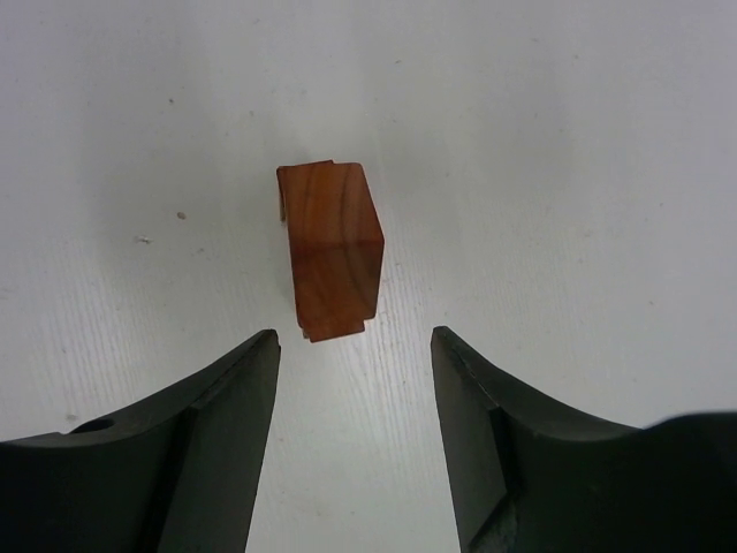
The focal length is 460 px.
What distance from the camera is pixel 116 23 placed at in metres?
0.271

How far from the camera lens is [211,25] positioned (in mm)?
280

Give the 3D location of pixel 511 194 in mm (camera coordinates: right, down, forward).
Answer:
(100, -61, 321)

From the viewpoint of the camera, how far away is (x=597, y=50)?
32.4 cm

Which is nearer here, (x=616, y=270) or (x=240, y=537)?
(x=240, y=537)

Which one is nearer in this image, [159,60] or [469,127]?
[159,60]

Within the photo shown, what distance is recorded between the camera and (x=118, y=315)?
0.932 feet

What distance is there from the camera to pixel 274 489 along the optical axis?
309 mm

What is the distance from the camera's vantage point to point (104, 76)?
0.893 feet

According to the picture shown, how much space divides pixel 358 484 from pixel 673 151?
0.339 meters

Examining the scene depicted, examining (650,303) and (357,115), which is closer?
(357,115)

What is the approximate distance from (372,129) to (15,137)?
21.5 centimetres

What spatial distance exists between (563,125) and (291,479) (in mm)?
315

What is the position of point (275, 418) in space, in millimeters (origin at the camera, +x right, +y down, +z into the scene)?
(-64, 94, 306)

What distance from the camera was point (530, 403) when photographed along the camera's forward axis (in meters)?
0.085

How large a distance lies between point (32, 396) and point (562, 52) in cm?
42.0

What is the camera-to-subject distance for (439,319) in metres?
0.320
